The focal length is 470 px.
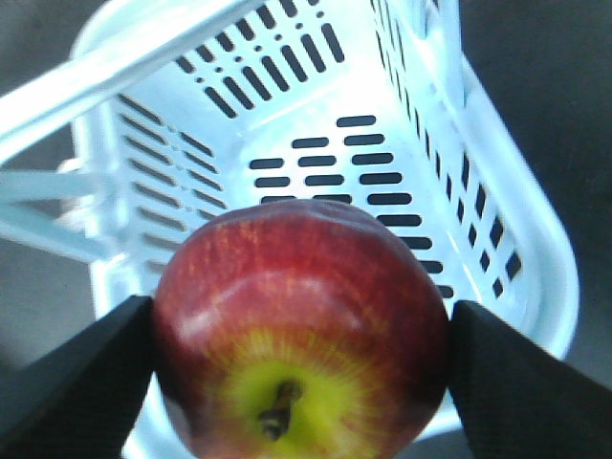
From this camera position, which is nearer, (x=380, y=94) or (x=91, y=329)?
(x=91, y=329)

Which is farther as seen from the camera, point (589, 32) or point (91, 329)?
point (589, 32)

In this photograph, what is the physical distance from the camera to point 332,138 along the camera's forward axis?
0.381 meters

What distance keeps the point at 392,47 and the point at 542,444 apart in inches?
10.64

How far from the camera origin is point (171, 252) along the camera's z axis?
279mm

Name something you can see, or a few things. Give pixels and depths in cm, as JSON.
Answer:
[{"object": "bare basket floor", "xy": [325, 163], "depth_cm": 37.7}, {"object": "apple", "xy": [301, 288], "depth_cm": 9.9}]

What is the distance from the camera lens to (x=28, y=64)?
1.793 ft

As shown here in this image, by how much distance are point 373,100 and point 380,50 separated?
4.1 centimetres

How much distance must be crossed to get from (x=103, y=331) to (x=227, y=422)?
0.032 meters

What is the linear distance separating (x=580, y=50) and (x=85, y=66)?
0.348 meters

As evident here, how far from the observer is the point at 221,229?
11.3 centimetres

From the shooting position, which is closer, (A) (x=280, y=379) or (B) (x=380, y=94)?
(A) (x=280, y=379)

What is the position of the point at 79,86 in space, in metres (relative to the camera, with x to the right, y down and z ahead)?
(-0.067, -0.040, 0.141)

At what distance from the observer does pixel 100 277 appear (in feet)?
0.771

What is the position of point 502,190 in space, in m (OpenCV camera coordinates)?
(0.080, -0.012, 0.195)

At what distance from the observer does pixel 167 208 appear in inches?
11.62

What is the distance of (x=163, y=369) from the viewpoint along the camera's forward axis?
0.358 feet

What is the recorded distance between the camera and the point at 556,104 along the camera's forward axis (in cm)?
34.4
